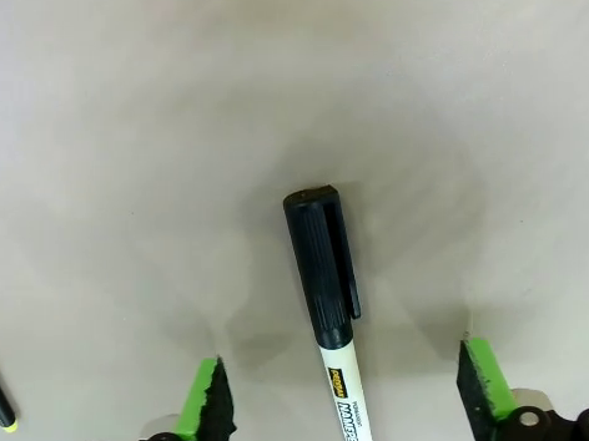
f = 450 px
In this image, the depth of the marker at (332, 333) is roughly 0.138 m.
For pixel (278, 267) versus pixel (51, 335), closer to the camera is pixel (278, 267).
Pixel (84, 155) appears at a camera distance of 0.133 m.
